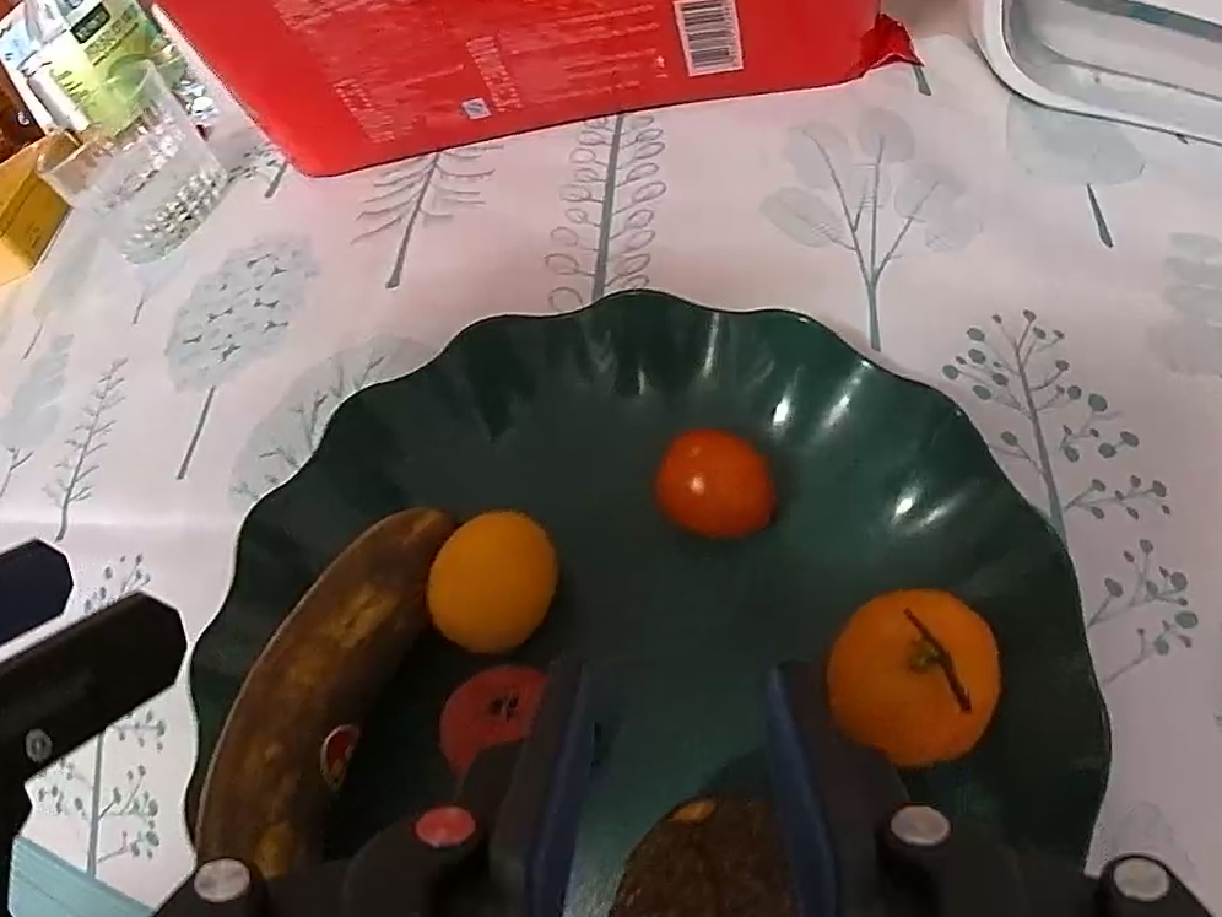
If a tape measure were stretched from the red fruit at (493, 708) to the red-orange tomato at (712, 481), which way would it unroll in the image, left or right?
right

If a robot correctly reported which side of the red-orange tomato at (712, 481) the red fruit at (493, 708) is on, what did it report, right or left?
left

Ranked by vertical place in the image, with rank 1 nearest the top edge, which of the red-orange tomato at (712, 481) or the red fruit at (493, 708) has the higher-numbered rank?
the red fruit

